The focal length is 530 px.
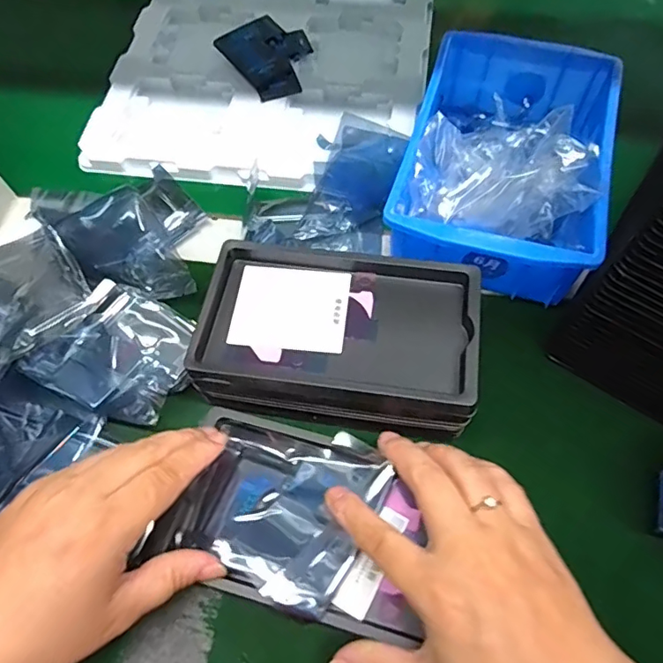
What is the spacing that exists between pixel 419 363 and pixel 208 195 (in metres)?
0.245

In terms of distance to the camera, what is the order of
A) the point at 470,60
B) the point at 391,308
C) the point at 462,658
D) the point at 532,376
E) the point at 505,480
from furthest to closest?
the point at 470,60, the point at 532,376, the point at 391,308, the point at 505,480, the point at 462,658

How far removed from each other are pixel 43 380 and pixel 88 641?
0.171 m

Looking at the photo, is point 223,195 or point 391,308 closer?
point 391,308

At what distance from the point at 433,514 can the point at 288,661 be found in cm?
11.6

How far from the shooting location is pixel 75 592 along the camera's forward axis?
211mm

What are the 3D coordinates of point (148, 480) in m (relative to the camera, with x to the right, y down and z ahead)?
(-0.085, 0.069, 0.243)

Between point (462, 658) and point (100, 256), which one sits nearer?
point (462, 658)

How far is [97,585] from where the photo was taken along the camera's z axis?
21.7 cm

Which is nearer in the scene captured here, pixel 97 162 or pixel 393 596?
pixel 393 596

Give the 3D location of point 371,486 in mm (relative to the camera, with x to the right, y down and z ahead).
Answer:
(22, 85, 288)

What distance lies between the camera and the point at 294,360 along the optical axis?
0.300m

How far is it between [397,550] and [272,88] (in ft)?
1.267

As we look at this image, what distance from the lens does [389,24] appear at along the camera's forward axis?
500mm

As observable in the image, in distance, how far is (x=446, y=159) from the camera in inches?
14.19

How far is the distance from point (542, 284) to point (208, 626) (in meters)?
0.284

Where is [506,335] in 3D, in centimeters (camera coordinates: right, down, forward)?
(12.0, 0.3, 36.1)

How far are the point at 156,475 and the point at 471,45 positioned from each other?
1.264 feet

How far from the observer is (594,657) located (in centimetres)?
21.1

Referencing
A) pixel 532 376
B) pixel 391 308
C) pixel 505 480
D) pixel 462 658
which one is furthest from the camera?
pixel 532 376

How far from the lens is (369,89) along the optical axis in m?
0.461

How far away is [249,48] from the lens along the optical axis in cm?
47.4

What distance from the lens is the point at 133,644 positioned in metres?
0.282
